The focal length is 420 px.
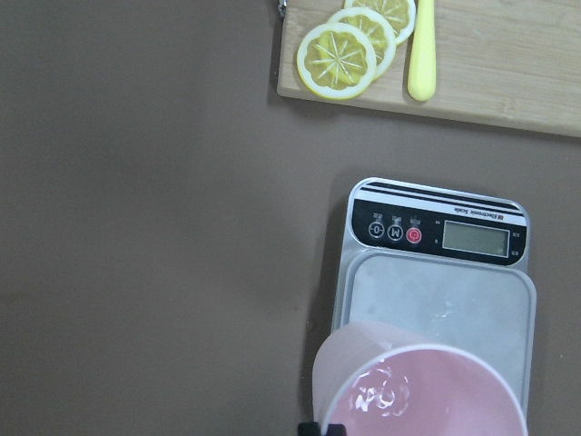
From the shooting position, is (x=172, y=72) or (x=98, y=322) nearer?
(x=98, y=322)

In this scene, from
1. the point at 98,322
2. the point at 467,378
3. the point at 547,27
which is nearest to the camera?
the point at 467,378

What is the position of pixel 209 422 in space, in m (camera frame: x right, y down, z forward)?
(-0.059, 0.146, 0.305)

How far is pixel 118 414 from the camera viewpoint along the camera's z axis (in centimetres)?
29.6

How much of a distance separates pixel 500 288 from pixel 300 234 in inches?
5.92

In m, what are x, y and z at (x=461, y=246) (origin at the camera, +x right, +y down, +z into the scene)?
(0.130, 0.020, 0.321)

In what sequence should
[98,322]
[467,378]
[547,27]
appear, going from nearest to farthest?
[467,378] < [98,322] < [547,27]

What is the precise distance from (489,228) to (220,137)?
0.717 ft

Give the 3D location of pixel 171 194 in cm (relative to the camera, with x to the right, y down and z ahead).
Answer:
(-8.9, -1.9, 31.3)

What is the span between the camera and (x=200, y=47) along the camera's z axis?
0.324 metres

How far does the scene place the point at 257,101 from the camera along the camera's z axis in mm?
328

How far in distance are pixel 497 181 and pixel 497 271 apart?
0.088 metres

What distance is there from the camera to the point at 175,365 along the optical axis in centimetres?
30.4

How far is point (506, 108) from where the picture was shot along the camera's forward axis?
344mm

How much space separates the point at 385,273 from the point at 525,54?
22.4 cm

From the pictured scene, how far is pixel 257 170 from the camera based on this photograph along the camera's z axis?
1.063ft

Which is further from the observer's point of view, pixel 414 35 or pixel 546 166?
pixel 546 166

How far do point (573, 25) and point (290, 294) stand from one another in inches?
13.09

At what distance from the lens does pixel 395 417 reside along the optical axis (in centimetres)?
23.1

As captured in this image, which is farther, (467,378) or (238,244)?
(238,244)

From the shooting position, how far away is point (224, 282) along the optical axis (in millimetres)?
314

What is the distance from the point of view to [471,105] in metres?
0.339

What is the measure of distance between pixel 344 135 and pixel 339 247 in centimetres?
8.9
